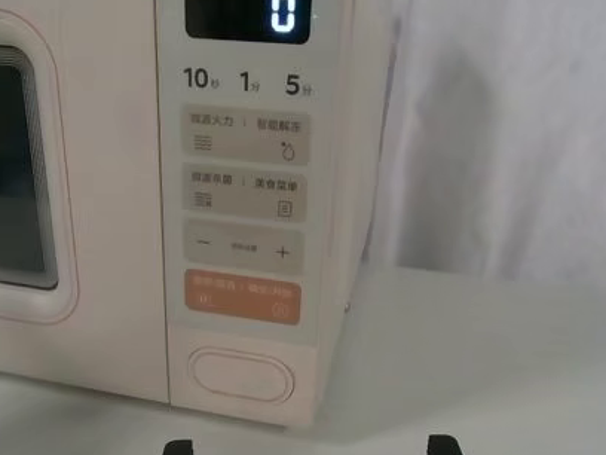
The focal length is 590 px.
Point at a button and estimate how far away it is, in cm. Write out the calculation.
Pixel: (241, 376)
Edge pixels: (189, 367), (292, 382)
Apparent span = √((292 - 189)² + (382 - 367)²) = 104 px
True span ≈ 5.5 cm
Depth = focal length · true span / apparent span = 590 · 5.5 / 104 = 31.2 cm
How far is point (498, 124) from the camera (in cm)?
55.9
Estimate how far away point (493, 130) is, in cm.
56.1
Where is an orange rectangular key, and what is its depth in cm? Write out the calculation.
Pixel: (241, 299)
Edge pixels: (184, 287), (300, 305)
Apparent span = √((300 - 184)² + (305 - 287)²) = 117 px
True span ≈ 5.9 cm
Depth = focal length · true span / apparent span = 590 · 5.9 / 117 = 29.8 cm
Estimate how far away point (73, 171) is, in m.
0.282
